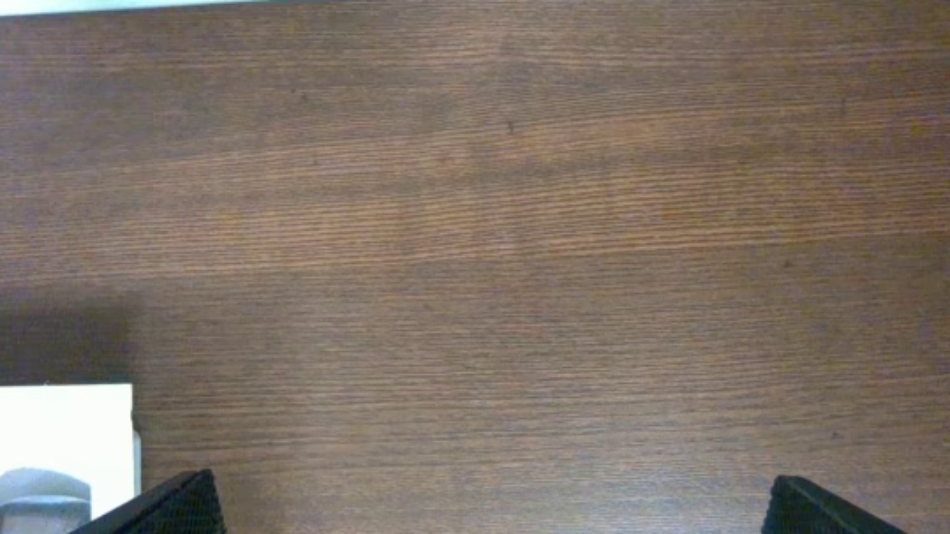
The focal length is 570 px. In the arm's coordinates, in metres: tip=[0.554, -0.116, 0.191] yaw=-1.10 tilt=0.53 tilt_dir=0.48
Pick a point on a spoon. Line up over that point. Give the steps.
Spoon: at (23, 522)
Where the gripper would land: (489, 398)
Offset right in the image ≈ -0.231 m
Offset up in the image ≈ -0.062 m
Image right, in the arm's axes = (cos(yaw), sin(yaw)) = (cos(-1.10), sin(-1.10)) = (0.454, -0.891)
Image up, in the arm's axes = (-sin(yaw), cos(yaw)) = (0.891, 0.454)
Move = offset right × image right + offset up × image up = -0.231 × (0.454, -0.891) + (-0.062) × (0.891, 0.454) = (-0.160, 0.178) m
New position = tip + move = (0.554, -0.116) + (-0.160, 0.178) = (0.394, 0.062) m
Length of the move = √((-0.160)² + 0.178²) = 0.239 m
Lined up already (within 0.02 m)? 0.239 ≥ 0.02, so no
